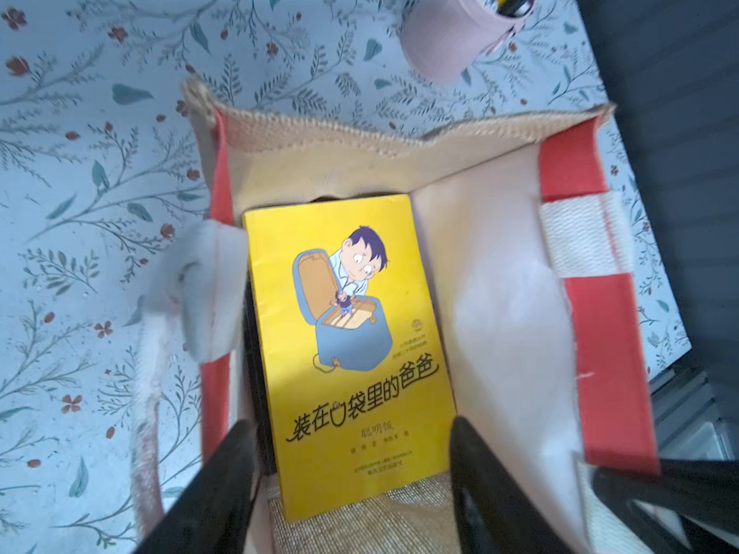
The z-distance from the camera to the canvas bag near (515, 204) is 0.21 m.
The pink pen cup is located 0.38 m from the end effector's fingertips.
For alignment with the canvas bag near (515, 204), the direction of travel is right.
